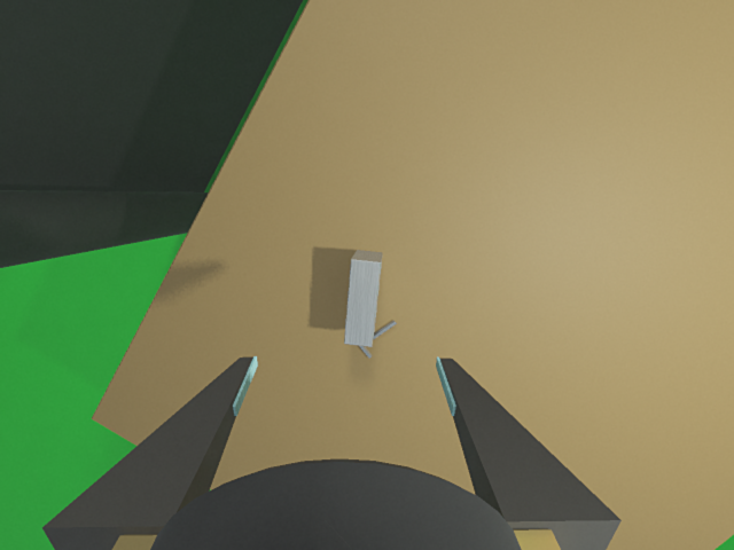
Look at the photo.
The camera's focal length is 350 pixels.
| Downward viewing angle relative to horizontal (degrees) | 76 |
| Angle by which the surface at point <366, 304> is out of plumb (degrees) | 90 |
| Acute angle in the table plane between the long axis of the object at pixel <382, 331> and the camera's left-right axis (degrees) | 38 |
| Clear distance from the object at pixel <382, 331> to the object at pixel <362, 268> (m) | 0.006 |
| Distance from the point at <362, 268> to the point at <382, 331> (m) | 0.087 |
